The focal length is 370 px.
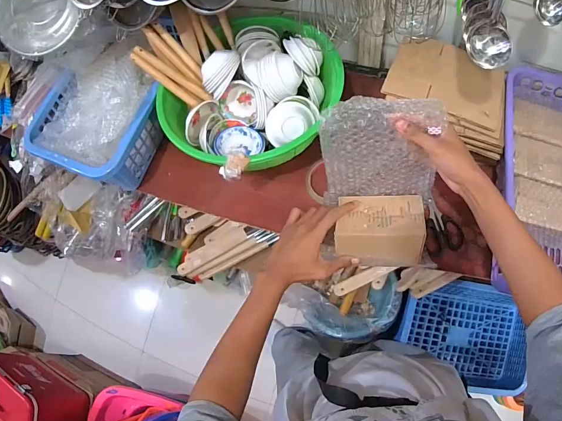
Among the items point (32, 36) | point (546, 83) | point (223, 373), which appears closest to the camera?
point (223, 373)

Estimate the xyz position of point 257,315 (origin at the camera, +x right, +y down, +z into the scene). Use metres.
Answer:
(-0.033, 0.140, 0.471)

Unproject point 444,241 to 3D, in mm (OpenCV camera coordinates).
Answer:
(288, 60, 604)

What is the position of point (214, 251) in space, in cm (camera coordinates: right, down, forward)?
(-19.5, 12.2, 105.3)

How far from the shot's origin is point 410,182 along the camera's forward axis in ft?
1.735

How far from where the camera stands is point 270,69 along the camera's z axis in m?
0.593

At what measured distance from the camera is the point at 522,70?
0.569 meters

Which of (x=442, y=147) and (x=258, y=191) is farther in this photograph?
(x=258, y=191)

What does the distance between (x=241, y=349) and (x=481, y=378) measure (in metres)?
0.891

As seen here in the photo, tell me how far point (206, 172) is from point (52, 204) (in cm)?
73.3

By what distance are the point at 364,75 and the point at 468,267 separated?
1.596 feet

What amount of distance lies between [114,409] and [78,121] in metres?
1.011

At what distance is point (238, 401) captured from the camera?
407 mm

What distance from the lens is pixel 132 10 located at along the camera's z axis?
1.817 feet

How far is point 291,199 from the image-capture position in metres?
0.710

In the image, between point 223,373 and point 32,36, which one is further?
point 32,36

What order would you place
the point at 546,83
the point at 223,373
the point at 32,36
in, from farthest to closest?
the point at 546,83, the point at 32,36, the point at 223,373

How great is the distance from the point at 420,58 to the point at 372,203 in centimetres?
28.6

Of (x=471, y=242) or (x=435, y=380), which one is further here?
(x=471, y=242)

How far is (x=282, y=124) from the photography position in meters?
0.604

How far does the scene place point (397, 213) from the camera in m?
0.527

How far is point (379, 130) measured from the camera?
1.505 feet

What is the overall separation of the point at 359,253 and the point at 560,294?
0.298 metres
